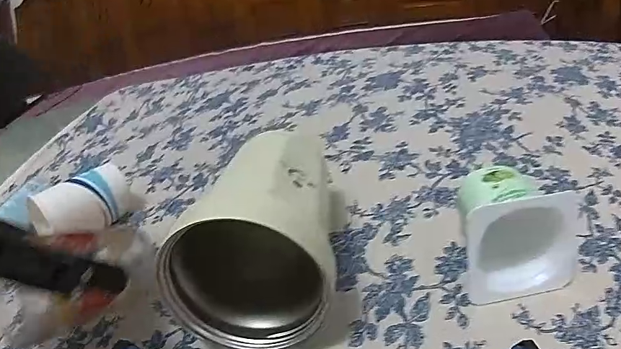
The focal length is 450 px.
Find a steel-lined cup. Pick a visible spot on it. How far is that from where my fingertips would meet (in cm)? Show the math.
Where the fingertips would meet: at (328, 345), depth ≈ 12.9 cm
Steel-lined cup: at (245, 269), depth ≈ 25.0 cm
Forward = object depth − fingertip depth = 25.0 − 12.9 = 12.1 cm
Right of the fingertips ≈ -4.6 cm
Down from the fingertips ≈ -1.0 cm
Distance = √(forward² + right² + down²) = √(12.1² + (-4.6)² + (-1.0)²) = 13.0 cm
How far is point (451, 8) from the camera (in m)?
1.116
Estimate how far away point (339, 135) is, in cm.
42.7
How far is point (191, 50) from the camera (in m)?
1.394
